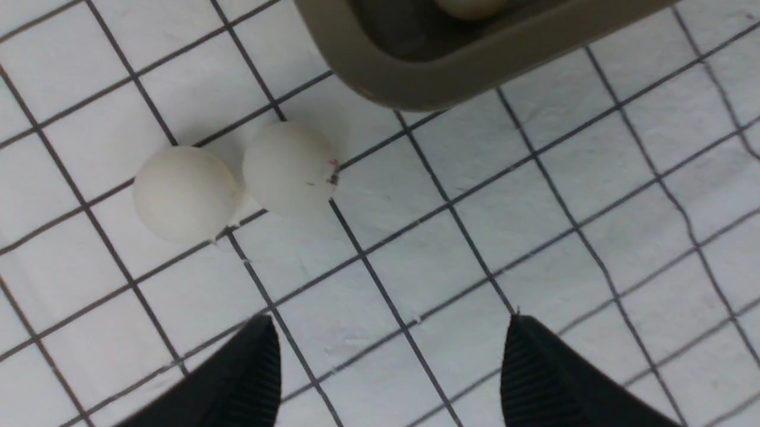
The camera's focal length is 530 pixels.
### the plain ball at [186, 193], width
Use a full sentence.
The plain ball at [186, 193] is approximately 0.045 meters in width.

